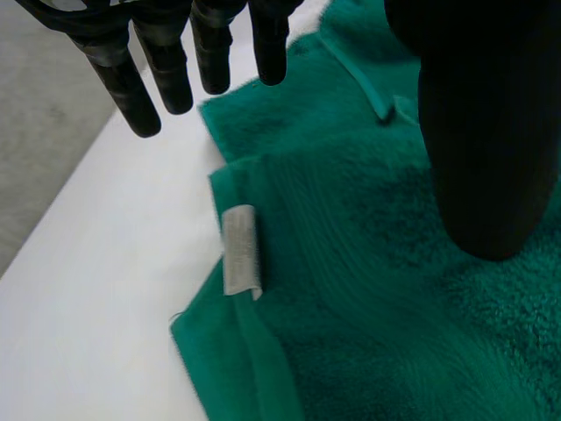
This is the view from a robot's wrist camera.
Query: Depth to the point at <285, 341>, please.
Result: 19.7 cm.
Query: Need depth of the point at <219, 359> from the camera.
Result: 20.7 cm.
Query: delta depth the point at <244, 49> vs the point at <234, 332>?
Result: 29.0 cm.
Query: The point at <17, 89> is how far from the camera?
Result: 52.6 cm.
